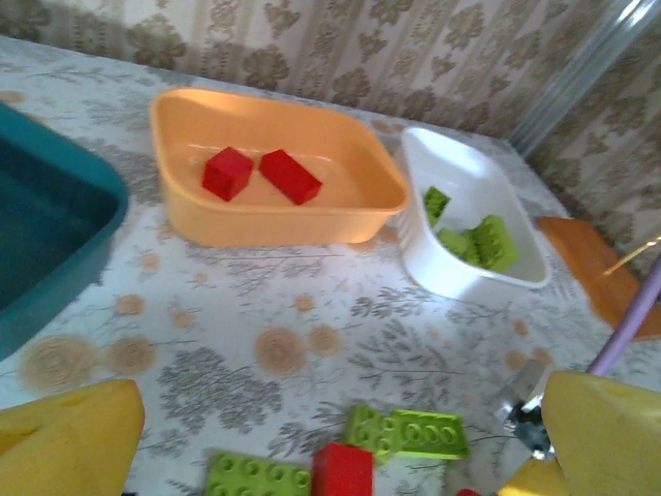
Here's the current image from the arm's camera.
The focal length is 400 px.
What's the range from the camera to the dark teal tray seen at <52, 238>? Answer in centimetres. 29.7 centimetres
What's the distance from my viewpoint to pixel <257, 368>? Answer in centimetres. 30.1 centimetres
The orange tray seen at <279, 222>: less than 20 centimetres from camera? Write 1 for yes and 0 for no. 0
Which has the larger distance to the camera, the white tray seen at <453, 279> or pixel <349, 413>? the white tray seen at <453, 279>
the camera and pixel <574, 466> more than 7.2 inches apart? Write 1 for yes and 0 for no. 0
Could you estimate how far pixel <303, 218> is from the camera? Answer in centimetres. 34.7 centimetres
